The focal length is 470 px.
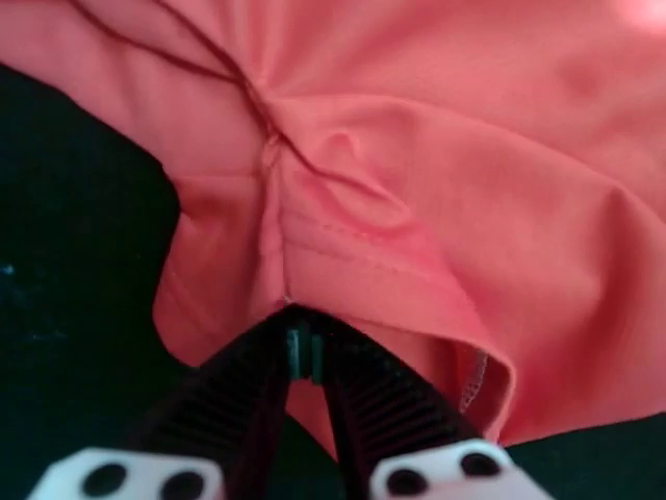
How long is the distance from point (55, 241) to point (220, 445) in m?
0.097

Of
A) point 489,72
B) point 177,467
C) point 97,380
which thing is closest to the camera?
point 177,467

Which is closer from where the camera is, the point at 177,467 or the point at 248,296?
the point at 177,467

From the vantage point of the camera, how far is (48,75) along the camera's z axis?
4.83 inches

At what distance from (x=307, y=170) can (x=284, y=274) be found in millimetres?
30

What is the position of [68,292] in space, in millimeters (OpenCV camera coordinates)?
(-83, 16, 152)

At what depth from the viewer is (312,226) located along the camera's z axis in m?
0.131

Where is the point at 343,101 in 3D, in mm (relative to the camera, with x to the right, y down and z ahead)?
(4, -37, 125)

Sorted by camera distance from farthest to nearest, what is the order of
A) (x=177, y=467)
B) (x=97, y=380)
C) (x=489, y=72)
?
(x=97, y=380)
(x=489, y=72)
(x=177, y=467)

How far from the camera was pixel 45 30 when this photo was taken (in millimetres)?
119

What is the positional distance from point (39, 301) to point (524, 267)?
152 millimetres

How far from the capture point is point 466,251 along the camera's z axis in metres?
0.139

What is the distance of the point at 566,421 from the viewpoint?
0.152 meters

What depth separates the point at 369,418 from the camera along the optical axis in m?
0.089

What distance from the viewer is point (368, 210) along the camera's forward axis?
133 mm

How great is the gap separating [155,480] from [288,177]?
0.080 m

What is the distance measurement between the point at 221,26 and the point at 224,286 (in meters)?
0.071

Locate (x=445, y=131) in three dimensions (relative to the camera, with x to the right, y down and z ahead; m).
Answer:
(0.032, -0.030, 0.129)

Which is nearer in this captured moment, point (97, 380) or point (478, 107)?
point (478, 107)

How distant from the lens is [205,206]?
134 millimetres

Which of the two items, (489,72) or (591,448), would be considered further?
(591,448)

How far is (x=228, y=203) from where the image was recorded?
133 mm

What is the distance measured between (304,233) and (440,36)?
6.3 centimetres
